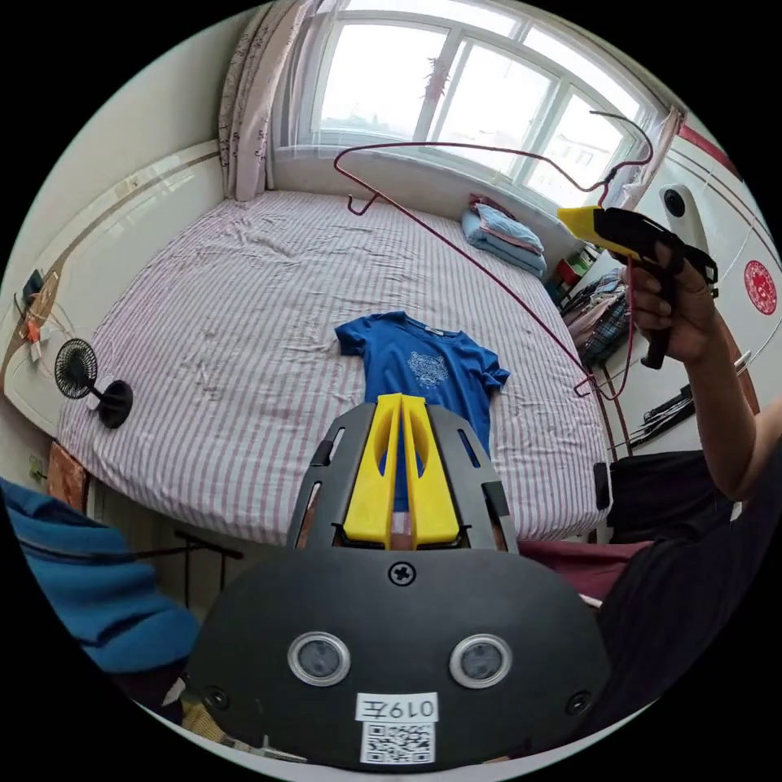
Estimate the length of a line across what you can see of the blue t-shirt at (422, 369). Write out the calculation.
Real span ≈ 58.8 cm
Endpoints: (336, 333), (490, 398)
Apparent span = √((490 − 336)² + (398 − 333)²) = 167 px
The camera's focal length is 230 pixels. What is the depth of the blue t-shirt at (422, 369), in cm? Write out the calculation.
Depth = focal length × real span / apparent span = 230 × 58.8 / 167 = 81.0 cm
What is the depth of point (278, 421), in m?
0.614
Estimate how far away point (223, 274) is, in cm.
80.7
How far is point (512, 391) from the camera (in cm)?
85.2
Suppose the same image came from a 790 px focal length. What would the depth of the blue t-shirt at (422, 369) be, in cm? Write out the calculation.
Depth = focal length × real span / apparent span = 790 × 58.8 / 167 = 278.2 cm
